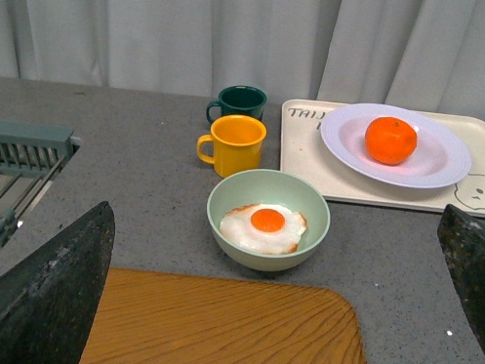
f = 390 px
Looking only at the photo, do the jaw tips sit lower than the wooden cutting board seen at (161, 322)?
no
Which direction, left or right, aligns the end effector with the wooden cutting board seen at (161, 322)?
left
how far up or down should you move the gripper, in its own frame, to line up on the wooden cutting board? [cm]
25 centimetres down
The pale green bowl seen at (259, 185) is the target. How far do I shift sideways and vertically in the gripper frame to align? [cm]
2 centimetres right / 22 centimetres down
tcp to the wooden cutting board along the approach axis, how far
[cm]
15 centimetres
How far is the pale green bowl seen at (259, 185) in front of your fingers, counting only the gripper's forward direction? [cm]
32 centimetres
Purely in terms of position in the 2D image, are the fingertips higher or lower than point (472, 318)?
higher
